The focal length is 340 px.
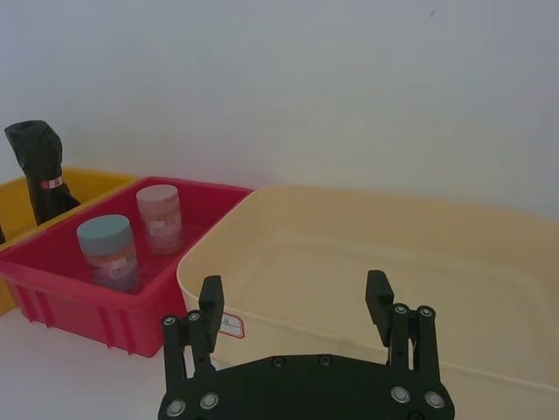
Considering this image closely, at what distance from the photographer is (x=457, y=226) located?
0.40m

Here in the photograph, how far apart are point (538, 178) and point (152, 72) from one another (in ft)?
1.59

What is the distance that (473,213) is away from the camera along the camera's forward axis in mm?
391

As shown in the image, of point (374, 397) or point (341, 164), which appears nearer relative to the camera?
point (374, 397)

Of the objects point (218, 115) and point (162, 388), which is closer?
point (162, 388)

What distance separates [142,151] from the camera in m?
0.53

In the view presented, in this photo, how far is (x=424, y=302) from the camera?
36.4cm

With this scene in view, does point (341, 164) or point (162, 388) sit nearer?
point (162, 388)

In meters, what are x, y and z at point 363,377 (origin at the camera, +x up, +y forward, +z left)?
(-0.053, 0.108, -0.026)

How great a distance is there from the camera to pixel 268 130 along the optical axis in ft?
1.47

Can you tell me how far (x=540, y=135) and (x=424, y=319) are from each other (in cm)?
30.7

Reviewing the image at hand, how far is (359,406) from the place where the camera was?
0.10 metres

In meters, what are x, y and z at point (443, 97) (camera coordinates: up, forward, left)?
(0.117, 0.357, -0.170)

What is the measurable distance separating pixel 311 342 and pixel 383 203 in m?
0.25

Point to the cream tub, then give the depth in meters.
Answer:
(367, 237), 0.453 meters

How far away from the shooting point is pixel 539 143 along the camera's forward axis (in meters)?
0.34

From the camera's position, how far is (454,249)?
1.357 feet

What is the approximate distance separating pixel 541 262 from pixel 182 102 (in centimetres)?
48.0
